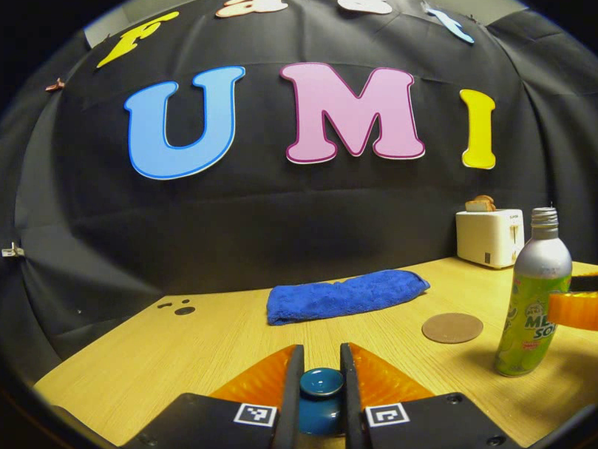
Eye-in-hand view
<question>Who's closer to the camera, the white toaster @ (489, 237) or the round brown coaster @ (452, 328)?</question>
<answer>The round brown coaster, by the look of it.</answer>
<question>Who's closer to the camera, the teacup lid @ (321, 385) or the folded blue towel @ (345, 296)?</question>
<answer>The teacup lid, by the look of it.</answer>
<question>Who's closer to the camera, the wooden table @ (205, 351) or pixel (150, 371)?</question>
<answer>Pixel (150, 371), by the look of it.</answer>
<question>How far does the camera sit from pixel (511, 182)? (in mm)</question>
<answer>Approximately 583 mm.</answer>
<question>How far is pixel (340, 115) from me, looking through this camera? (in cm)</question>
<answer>It's about 52.1 cm away.</answer>
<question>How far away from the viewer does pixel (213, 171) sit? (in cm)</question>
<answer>The depth is 52.5 cm.</answer>
